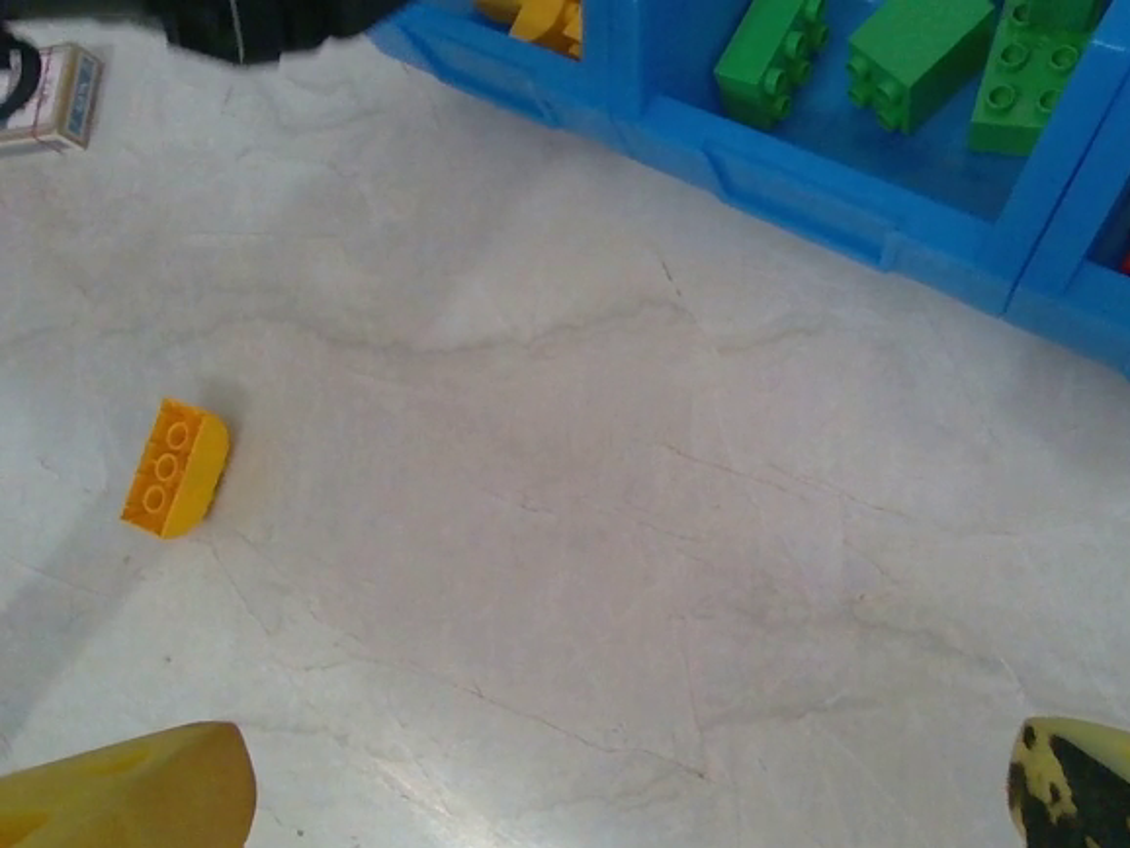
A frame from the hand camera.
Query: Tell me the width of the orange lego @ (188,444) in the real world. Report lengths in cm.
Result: 3.8 cm.
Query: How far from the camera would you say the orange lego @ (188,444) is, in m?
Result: 0.366 m.
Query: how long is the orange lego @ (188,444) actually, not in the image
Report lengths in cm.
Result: 6.3 cm.
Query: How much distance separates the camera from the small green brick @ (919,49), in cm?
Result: 26.9 cm.
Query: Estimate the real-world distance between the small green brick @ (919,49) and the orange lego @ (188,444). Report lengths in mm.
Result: 354 mm.
